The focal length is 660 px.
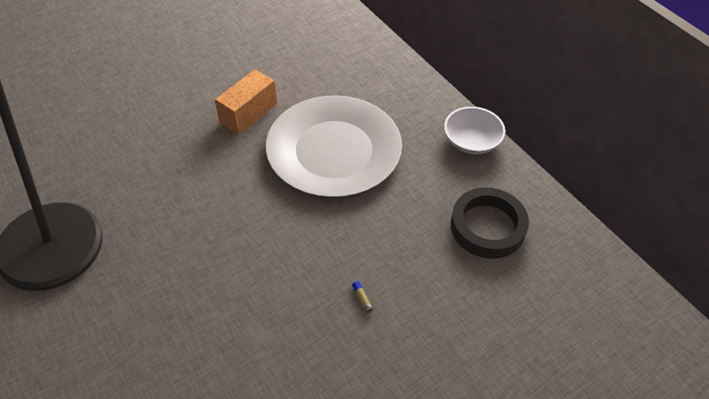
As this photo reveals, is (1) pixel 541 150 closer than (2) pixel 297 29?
No

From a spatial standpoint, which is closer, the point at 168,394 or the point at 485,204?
the point at 168,394

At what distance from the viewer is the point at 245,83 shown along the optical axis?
1.028 metres

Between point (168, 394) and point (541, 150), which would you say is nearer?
point (168, 394)

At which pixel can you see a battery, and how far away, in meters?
(362, 297), 0.848 meters

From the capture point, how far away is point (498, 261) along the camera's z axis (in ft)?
2.940

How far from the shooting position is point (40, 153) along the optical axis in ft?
3.296

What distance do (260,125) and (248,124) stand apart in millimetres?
19

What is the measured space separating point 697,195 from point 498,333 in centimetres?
49.6

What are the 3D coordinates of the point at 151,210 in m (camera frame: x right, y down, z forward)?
(-0.289, 0.016, 0.941)

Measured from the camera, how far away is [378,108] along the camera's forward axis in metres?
1.047

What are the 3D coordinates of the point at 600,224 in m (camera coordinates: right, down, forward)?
(0.348, 0.035, 0.936)

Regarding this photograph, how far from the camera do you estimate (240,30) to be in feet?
3.898

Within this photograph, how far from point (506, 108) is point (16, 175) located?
0.953 m

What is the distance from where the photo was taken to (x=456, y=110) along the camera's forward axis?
40.55 inches

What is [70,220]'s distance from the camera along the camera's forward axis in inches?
35.70

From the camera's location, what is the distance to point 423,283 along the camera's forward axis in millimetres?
873

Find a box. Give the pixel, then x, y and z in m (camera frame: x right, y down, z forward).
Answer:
(246, 101), at (-0.164, -0.148, 1.004)

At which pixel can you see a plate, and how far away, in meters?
[333, 146], 1.015 meters

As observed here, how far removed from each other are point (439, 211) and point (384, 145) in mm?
141
